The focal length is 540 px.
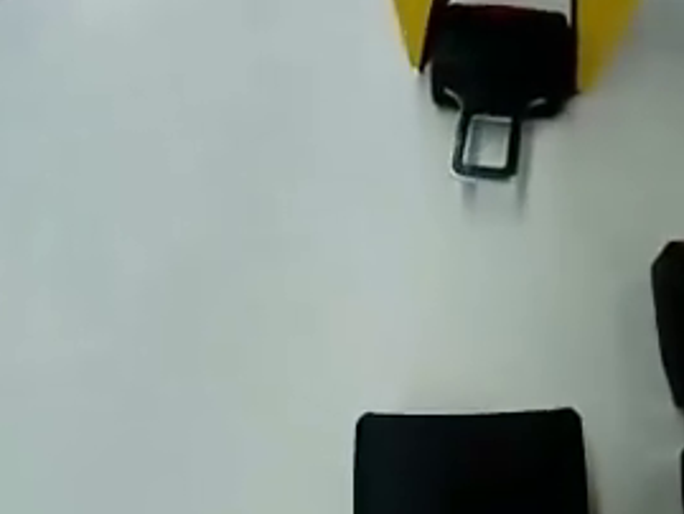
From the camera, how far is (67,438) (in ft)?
0.508

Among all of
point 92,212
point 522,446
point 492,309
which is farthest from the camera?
point 92,212

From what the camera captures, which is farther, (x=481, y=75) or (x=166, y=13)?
(x=166, y=13)

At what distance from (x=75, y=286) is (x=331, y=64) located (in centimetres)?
13.5

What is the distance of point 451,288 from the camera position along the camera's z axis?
15.3 centimetres

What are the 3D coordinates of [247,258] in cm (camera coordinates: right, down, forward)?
(-3.1, 0.0, 17.4)

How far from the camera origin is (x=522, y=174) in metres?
0.171

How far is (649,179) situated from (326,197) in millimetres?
110

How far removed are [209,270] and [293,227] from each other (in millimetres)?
31

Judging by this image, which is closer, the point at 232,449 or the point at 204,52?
the point at 232,449

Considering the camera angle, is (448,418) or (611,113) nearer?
(448,418)

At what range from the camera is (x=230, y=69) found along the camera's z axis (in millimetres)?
238

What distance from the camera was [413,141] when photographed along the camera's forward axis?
18.8 cm

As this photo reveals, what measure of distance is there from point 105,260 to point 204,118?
0.072m

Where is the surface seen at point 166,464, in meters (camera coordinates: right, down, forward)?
(-0.053, 0.057, 0.143)

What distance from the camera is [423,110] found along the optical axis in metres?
0.196

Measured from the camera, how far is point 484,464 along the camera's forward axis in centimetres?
9.3

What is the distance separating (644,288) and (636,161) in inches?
2.08

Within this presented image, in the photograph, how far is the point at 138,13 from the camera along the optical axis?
307 millimetres

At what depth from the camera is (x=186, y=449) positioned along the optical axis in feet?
0.473

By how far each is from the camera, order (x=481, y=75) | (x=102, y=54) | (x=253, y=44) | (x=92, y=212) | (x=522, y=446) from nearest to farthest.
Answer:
(x=522, y=446)
(x=481, y=75)
(x=92, y=212)
(x=253, y=44)
(x=102, y=54)

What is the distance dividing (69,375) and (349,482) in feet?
0.349

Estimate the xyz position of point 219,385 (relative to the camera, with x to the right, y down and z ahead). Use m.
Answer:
(-0.037, 0.036, 0.152)
